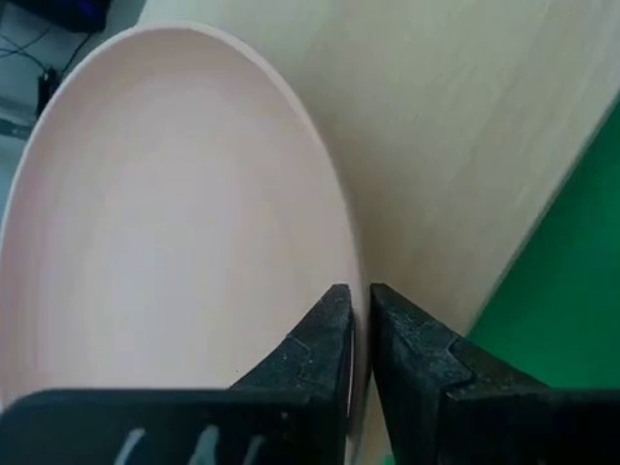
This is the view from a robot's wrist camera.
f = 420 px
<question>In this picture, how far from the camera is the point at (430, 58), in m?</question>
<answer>approx. 0.132 metres</answer>
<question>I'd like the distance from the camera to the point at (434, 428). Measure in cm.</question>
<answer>approx. 6.1 centimetres</answer>
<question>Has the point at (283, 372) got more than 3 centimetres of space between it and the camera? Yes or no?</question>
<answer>yes</answer>
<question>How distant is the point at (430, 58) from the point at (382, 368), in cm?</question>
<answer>approx. 9.7 centimetres</answer>
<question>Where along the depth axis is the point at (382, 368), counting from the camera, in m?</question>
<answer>approx. 0.091 metres</answer>
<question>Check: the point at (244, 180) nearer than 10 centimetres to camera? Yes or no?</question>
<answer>no</answer>
